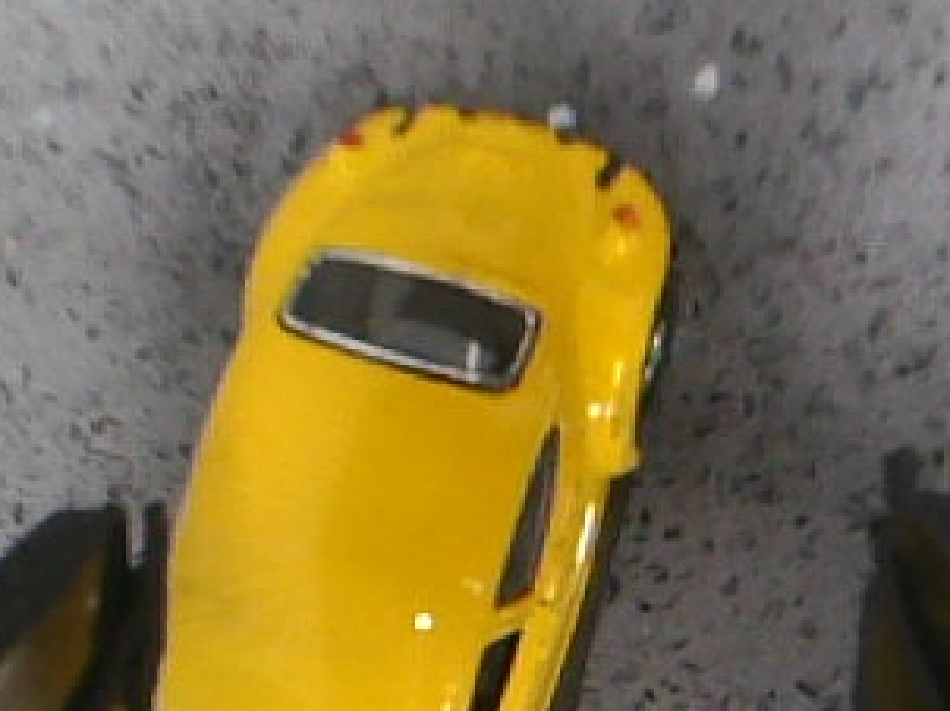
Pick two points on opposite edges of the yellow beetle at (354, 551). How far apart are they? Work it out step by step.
True size ≈ 4.6 cm
Edges: (183, 511), (590, 608)
Size in pixels = √((590 - 183)² + (608 - 511)²) = 418 px
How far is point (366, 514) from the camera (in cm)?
15.2
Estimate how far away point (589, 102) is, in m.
0.183
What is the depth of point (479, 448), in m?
0.152
